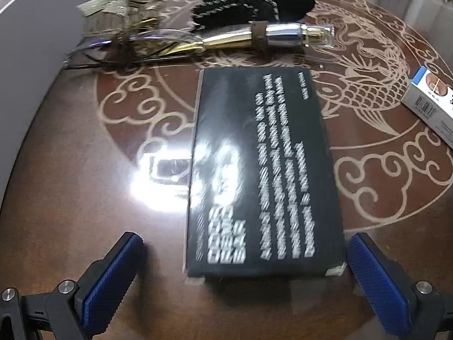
**Question:** How far is the black box from me, looking through this camera?
A) 2 inches
B) 8 inches
C) 4 inches
**Answer:** C) 4 inches

